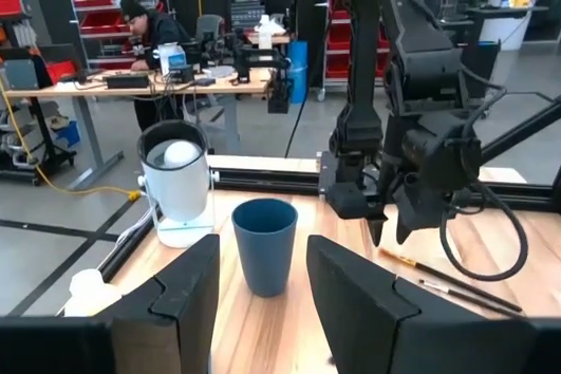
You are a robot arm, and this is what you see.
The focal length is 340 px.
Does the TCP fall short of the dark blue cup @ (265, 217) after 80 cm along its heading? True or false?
false

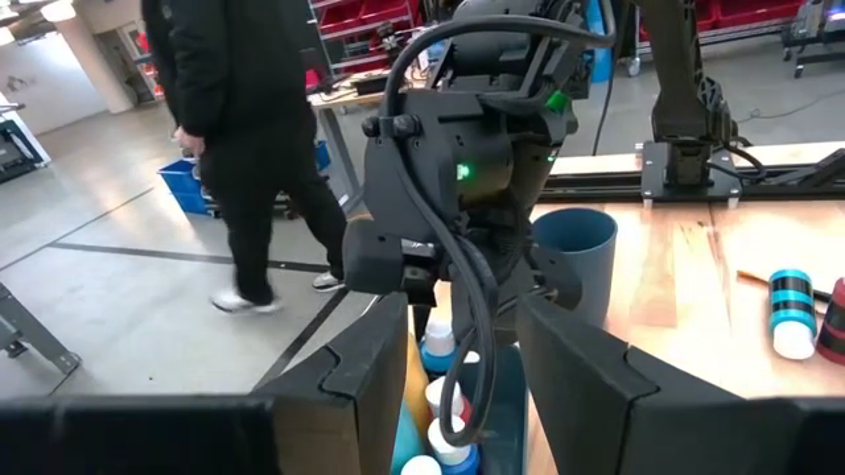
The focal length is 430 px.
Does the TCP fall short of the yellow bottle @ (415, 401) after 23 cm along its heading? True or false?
false

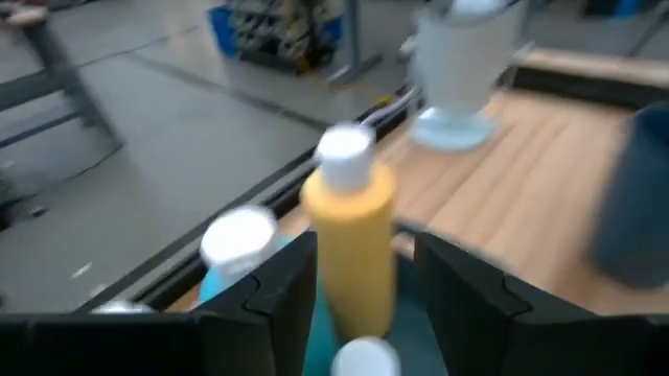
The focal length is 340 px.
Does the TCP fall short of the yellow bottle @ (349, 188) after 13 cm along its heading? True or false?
false

